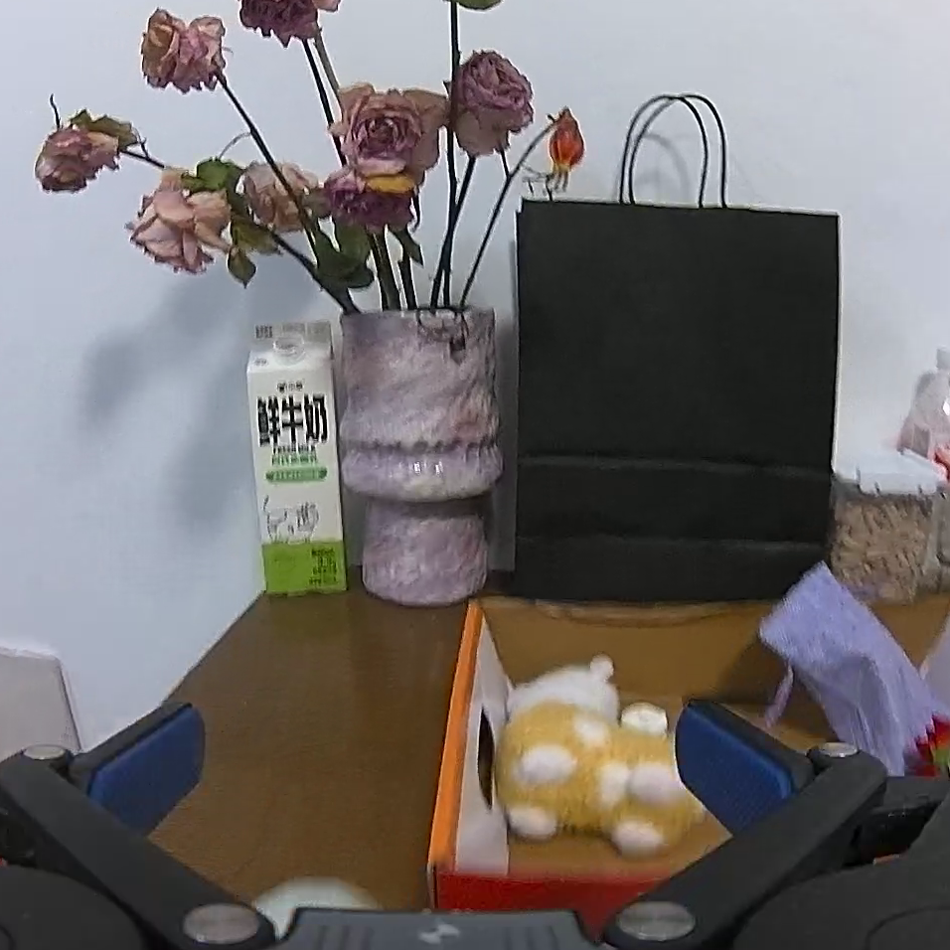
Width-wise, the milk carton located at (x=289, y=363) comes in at 7.2 centimeters.
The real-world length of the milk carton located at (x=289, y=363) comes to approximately 23.3 centimeters.
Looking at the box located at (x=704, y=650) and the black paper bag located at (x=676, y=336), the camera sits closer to the box.
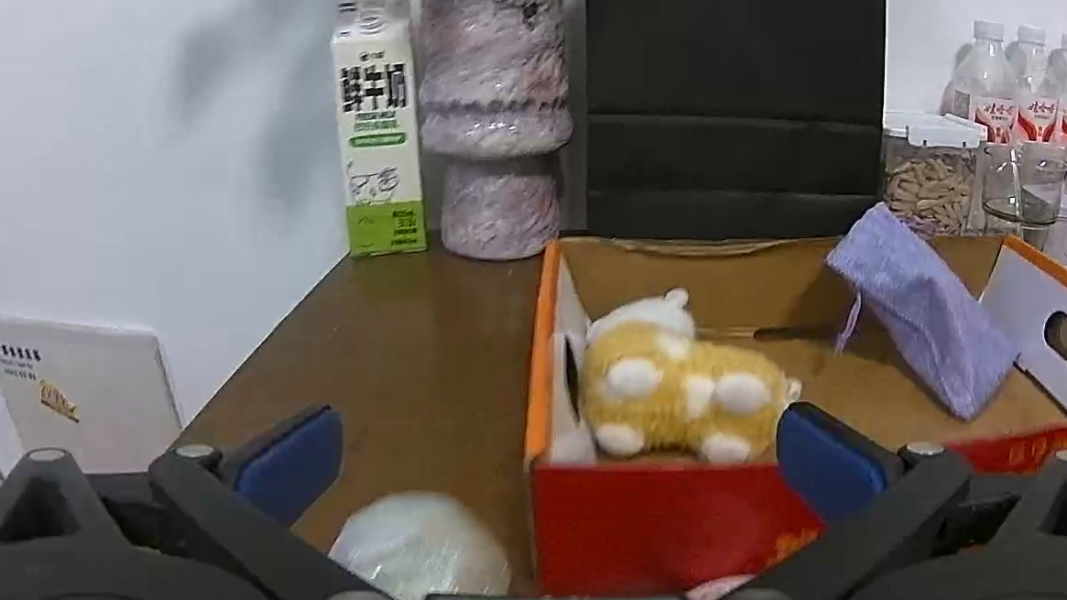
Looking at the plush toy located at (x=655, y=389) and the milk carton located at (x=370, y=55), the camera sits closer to the plush toy.
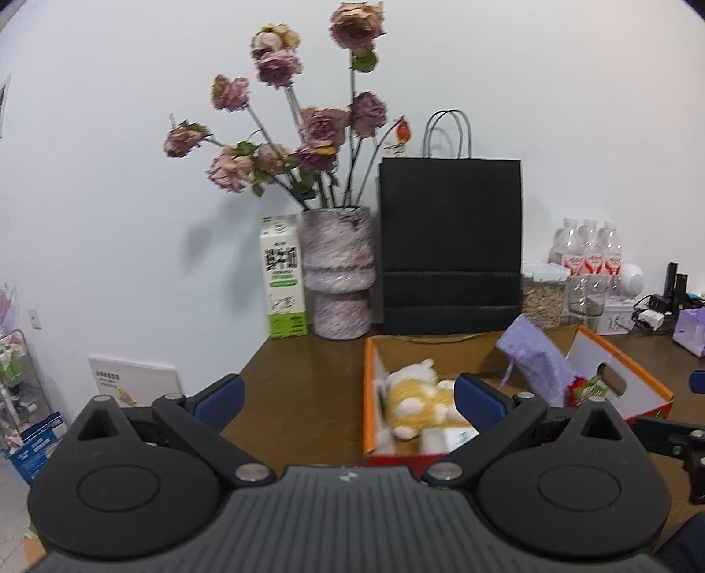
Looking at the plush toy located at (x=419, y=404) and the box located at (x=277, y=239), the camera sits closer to the plush toy.
